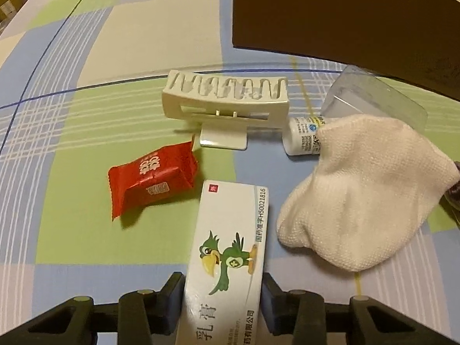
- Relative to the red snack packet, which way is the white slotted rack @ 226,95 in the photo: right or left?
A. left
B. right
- B. right
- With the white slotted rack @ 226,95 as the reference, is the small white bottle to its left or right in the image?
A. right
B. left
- A. right
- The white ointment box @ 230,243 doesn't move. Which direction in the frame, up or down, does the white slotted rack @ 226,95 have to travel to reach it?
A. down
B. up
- A. down
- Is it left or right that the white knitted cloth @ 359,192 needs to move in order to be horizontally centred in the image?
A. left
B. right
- A. left
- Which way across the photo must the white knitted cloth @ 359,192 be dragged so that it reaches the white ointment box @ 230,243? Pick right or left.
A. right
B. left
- B. left
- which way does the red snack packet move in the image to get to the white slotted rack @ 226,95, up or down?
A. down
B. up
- B. up
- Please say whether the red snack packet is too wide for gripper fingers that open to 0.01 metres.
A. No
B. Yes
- B. Yes
